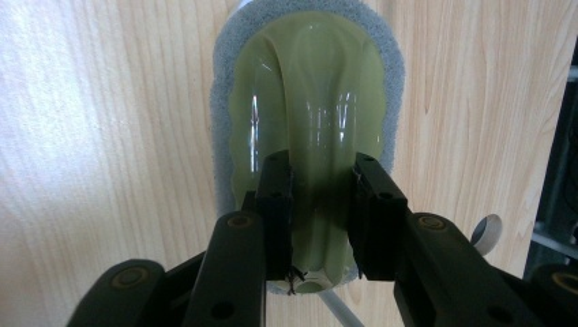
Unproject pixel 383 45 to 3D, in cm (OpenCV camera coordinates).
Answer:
(3.4, -4.2, 10.4)

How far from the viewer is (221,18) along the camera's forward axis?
0.163 meters

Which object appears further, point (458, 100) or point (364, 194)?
point (458, 100)

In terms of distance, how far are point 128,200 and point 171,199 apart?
0.023m

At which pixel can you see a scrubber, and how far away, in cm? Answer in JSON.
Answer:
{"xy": [307, 87], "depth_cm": 8.2}

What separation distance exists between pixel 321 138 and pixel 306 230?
29 mm

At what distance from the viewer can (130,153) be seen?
16.3 cm

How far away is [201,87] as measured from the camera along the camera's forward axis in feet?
0.553

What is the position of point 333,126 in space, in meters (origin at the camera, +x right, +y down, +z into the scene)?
(0.013, -0.011, 0.085)

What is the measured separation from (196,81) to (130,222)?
0.091 metres

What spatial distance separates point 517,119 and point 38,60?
37.5 centimetres

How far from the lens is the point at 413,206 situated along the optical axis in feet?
0.862

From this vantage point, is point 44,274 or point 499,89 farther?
point 499,89

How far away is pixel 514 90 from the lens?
277mm

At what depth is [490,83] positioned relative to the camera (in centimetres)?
26.1

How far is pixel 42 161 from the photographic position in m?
0.149

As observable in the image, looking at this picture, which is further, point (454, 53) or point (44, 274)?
point (454, 53)

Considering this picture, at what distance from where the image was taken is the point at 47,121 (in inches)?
5.72
